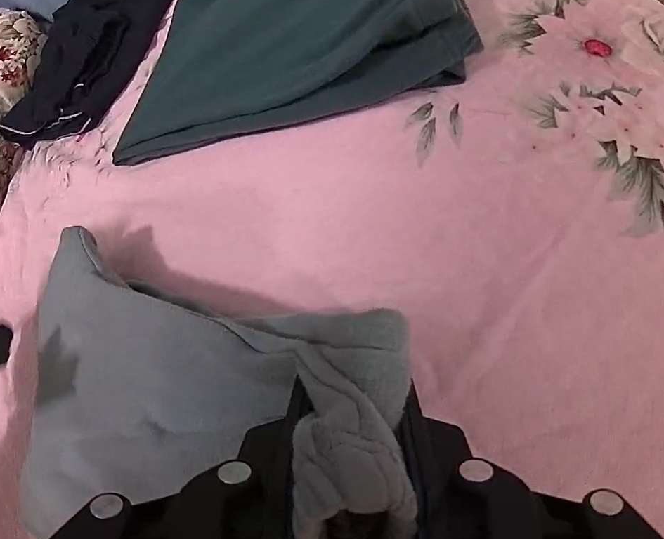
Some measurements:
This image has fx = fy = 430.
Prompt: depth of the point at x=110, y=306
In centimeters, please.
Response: 18.2

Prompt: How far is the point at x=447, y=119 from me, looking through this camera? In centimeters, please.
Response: 19.4

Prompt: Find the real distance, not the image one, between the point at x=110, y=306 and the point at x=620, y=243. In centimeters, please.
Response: 21.8

